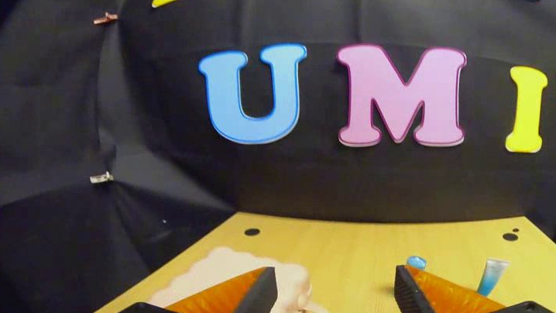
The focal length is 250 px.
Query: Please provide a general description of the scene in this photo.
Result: A light wooden surface stands before a dark fabric backdrop on which large, colourful letters are mounted. A pale, irregularly shaped item and a couple of small bluish items rest on the surface. Two gripper fingers with orange parts are visible at the bottom of the view.
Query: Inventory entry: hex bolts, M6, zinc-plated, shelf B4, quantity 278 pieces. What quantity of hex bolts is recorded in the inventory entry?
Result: 278 pieces.
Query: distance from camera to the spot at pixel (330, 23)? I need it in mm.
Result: 601 mm
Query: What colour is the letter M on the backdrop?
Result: Pink.
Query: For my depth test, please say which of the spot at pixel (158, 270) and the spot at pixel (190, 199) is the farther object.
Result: the spot at pixel (190, 199)
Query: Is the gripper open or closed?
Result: Open.
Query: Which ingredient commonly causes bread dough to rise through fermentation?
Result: Yeast.
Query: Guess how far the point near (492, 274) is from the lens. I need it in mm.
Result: 287 mm
